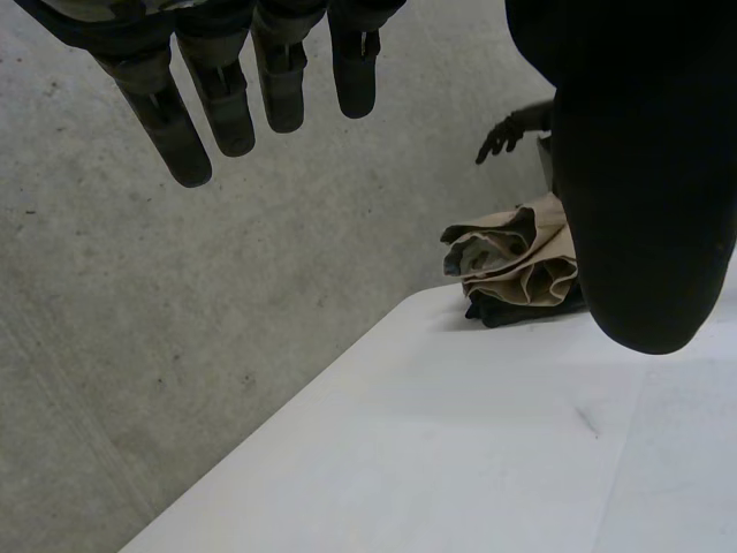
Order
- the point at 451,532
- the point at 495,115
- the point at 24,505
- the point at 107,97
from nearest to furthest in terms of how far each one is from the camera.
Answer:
the point at 451,532
the point at 24,505
the point at 107,97
the point at 495,115

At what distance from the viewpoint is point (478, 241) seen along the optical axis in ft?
2.094

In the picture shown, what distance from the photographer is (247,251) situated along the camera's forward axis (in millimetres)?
769

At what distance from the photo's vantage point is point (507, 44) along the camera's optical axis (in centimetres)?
162.8

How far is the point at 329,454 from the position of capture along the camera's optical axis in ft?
1.768

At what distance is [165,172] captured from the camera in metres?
0.695

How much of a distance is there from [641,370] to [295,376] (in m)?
0.543

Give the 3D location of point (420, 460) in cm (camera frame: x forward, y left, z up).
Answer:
(45.1, -5.1, -18.0)

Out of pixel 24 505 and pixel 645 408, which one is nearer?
pixel 645 408

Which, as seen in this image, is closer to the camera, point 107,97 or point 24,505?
point 24,505

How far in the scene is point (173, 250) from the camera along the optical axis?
68.3 cm

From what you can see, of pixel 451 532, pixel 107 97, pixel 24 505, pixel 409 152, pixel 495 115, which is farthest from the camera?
pixel 495 115

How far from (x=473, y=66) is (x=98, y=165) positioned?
3.876 feet

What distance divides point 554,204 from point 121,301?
0.594m

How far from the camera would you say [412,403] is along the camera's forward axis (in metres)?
0.562

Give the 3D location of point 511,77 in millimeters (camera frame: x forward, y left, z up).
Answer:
(1603, -507, 723)

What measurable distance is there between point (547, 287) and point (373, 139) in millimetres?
600

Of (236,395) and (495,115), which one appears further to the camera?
(495,115)

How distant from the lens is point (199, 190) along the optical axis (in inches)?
28.67

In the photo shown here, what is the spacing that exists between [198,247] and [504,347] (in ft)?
1.587

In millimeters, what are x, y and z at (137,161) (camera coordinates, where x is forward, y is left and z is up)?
(669, 346, 177)

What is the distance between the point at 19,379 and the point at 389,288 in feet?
2.170

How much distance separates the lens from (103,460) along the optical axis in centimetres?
57.6
